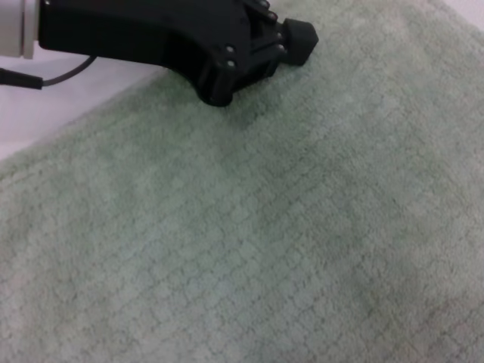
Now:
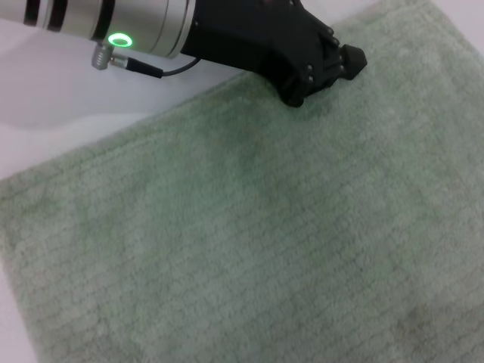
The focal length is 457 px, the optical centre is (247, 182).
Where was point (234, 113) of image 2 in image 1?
[146, 124]
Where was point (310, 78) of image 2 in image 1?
[230, 63]
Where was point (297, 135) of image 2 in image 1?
[228, 144]
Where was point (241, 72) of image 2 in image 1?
[154, 71]
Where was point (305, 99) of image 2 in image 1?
[234, 95]
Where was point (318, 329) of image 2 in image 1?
out of view
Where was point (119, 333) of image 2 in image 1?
out of view
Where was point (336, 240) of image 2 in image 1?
[286, 280]
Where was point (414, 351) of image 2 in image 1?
out of view
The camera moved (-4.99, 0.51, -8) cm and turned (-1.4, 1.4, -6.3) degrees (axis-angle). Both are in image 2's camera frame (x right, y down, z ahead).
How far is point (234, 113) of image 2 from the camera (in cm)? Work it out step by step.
Same point in image 1: (146, 124)
Lens distortion: small
With the camera's turn undone = (146, 124) rotated by (1.4, -1.4, 6.3) degrees = (142, 101)
Parallax in x = 142 − 234 = -92 px
Pixels from centre = 142 − 247 = -105 px
Depth = (focal length × move right − pixels from centre × move ahead) / parallax = (457 × (-4.99) − (-105) × (-8)) / (-92) = (-2280.43 − 840) / (-92) = -3120.43 / (-92) = 33.9 cm
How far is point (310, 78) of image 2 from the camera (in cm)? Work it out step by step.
Same point in image 1: (230, 63)
Lens distortion: small
With the camera's turn undone = (230, 63) rotated by (1.4, -1.4, 6.3) degrees = (233, 49)
Parallax in x = 233 − 310 = -77 px
Pixels from centre = 233 − 247 = -14 px
Depth = (focal length × move right − pixels from centre × move ahead) / parallax = (457 × (-4.99) − (-14) × (-8)) / (-77) = (-2280.43 − 112) / (-77) = -2392.43 / (-77) = 31.1 cm
